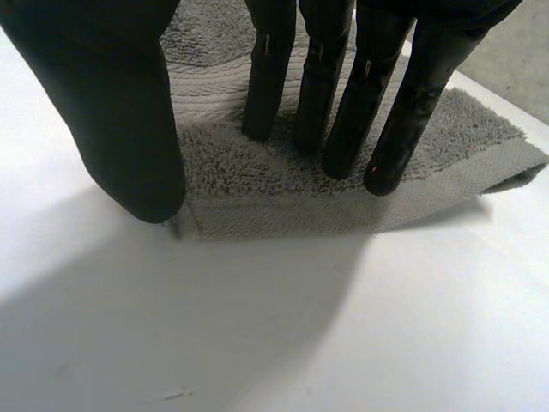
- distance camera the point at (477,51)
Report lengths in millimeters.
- 587mm
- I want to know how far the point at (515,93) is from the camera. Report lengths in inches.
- 23.0in
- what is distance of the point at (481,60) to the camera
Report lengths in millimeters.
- 589mm
